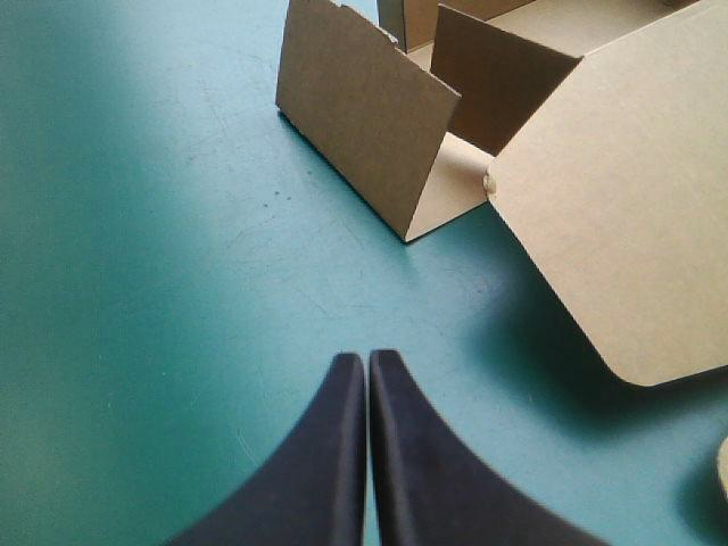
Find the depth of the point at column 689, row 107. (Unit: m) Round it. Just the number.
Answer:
0.25
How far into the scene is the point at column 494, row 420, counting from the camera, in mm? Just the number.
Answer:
283
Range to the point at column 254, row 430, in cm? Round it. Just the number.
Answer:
28
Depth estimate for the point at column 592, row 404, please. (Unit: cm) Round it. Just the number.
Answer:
29
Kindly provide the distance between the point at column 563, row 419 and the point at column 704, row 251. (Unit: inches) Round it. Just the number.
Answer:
4
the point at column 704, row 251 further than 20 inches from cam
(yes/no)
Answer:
no
